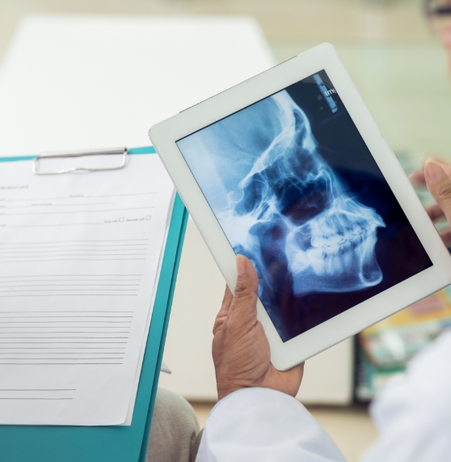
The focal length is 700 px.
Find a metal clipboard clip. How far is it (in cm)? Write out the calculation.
Pixel: (80, 154)
Edges: (31, 164), (126, 155)
Size in the image = sqrt((126 - 31)^2 + (164 - 155)^2) = 95 px
Actual size: about 10.8 cm
Depth = focal length * actual size / size in the image = 700 * 10.8 / 95 = 79.6 cm
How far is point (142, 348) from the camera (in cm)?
68.3
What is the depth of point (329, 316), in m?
0.699
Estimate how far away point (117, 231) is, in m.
0.746
